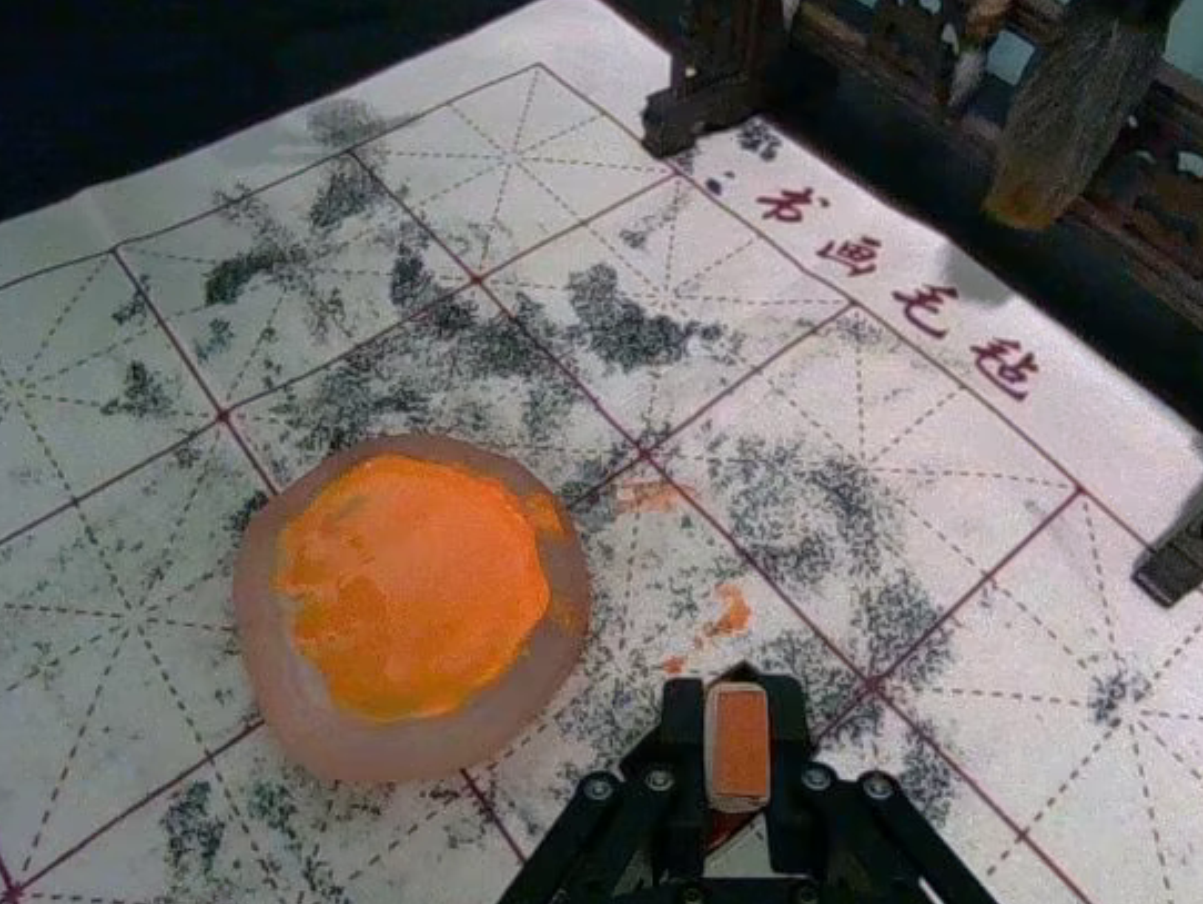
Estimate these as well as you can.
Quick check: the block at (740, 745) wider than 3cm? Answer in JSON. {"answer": false}
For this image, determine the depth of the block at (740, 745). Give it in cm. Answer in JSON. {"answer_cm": 14.2}
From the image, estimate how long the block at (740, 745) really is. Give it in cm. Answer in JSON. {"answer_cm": 2.0}
